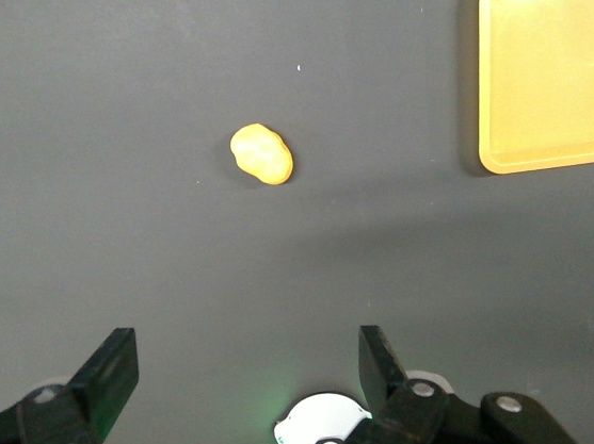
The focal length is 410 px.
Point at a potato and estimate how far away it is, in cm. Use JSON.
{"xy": [262, 153], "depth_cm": 55.3}
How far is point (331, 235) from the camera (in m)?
0.639
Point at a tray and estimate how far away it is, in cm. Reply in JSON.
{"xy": [488, 78], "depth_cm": 54.6}
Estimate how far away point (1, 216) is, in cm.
63.6
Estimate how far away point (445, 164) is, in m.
0.604
